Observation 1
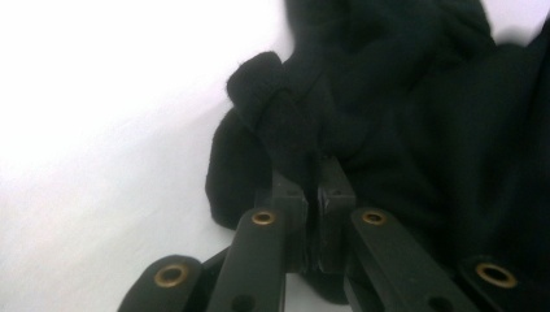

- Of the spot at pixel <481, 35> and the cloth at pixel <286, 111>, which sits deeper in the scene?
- The spot at pixel <481, 35> is the more distant one.
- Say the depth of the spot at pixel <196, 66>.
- 7.2 inches or so.
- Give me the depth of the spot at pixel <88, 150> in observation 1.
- Roughly 5.6 inches from the viewpoint.
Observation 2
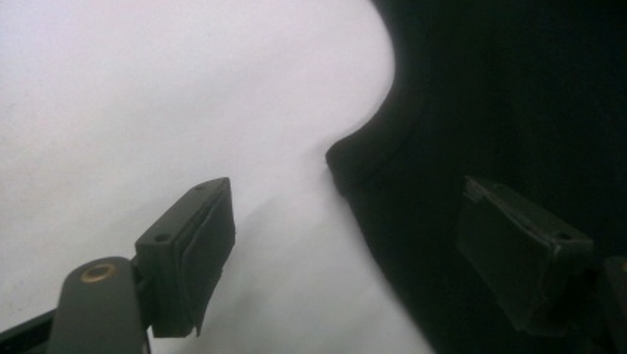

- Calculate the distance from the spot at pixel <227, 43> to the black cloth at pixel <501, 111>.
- The distance is about 5.6 inches.
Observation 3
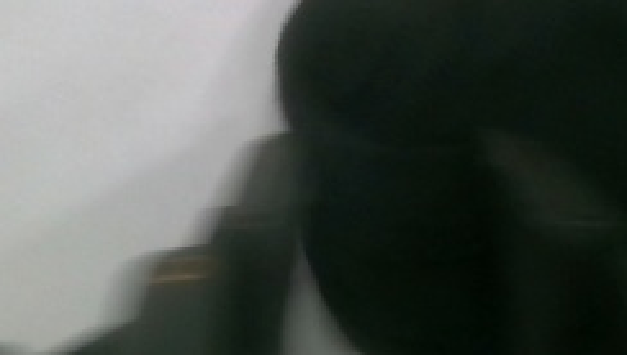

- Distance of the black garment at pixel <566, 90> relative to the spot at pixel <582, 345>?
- It's about 2.8 inches.
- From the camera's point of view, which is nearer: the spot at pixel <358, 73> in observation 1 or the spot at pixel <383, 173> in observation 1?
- The spot at pixel <383, 173> in observation 1, it seems.
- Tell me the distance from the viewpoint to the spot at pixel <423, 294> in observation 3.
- The depth is 3.7 inches.
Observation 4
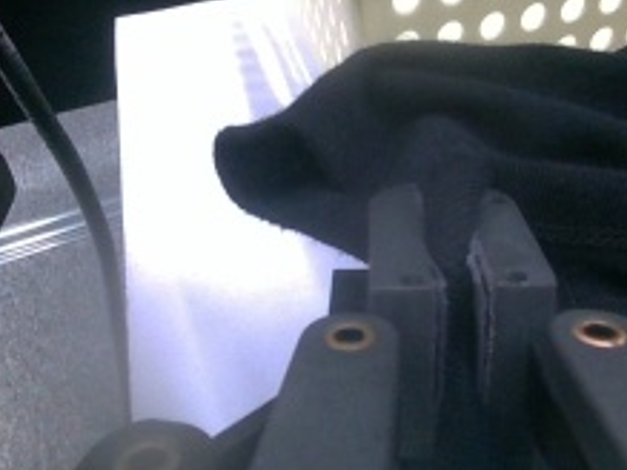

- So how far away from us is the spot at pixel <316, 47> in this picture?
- I'd estimate 11.3 inches.
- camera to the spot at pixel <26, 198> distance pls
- Maybe 54.5 inches.
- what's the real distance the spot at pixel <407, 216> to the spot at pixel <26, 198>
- The distance is about 56.1 inches.
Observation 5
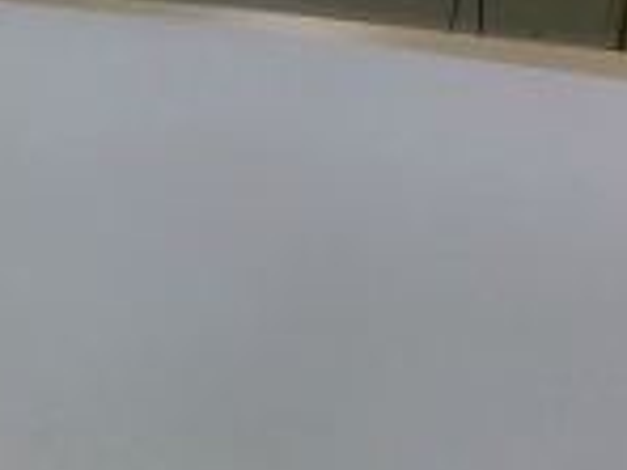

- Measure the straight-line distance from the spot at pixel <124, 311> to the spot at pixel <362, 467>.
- That's roughly 3.4 inches.
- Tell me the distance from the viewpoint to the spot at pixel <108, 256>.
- Close to 11.1 inches.
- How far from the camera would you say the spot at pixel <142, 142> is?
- Somewhere near 14.2 inches.
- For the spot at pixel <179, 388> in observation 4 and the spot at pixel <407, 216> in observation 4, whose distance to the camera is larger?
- The spot at pixel <179, 388> in observation 4, it's more distant.
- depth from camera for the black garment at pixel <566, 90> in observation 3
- It's roughly 4.8 inches from the lens.
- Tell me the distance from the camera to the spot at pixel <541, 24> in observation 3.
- The depth is 5.1 inches.
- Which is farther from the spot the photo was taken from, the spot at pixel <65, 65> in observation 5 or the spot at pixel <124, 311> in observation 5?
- The spot at pixel <65, 65> in observation 5 is the farther one.
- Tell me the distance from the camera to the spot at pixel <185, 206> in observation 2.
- 3.0 inches or so.
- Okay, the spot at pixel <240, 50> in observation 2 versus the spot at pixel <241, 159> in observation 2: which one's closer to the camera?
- Pretty sure it's the spot at pixel <241, 159> in observation 2.
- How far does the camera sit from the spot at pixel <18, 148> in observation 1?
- It's 5.5 inches away.
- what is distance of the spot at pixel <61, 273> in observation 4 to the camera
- Depth: 47.9 inches.
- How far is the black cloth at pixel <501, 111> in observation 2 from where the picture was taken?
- I'd estimate 6.5 inches.
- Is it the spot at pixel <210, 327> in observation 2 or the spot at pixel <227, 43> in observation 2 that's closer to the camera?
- It looks like the spot at pixel <210, 327> in observation 2 is nearer.
